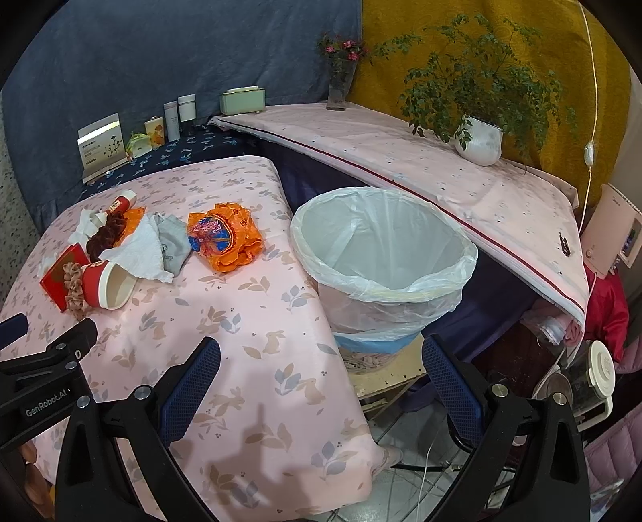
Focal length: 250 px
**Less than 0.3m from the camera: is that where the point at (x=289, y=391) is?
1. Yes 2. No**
1.

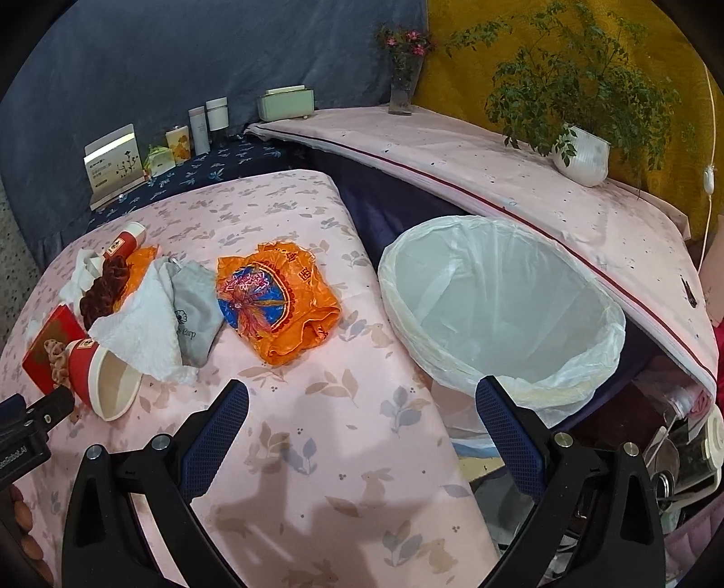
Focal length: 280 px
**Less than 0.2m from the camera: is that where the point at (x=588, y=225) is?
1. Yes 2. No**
2.

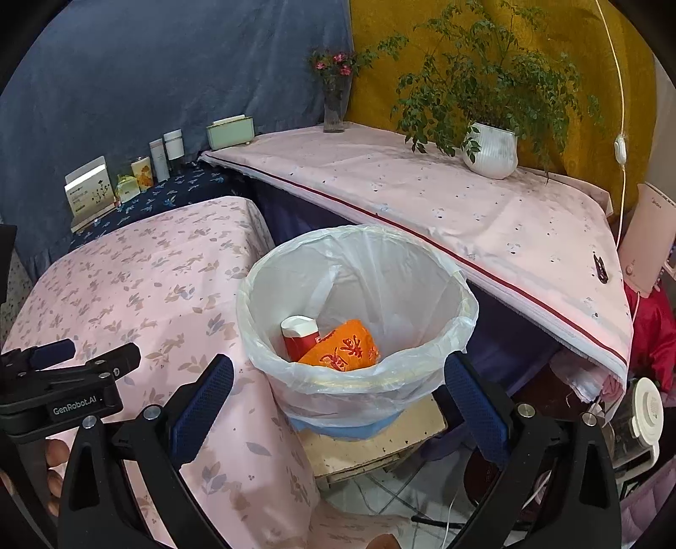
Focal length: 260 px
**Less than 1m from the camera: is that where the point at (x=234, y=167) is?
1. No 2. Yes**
2.

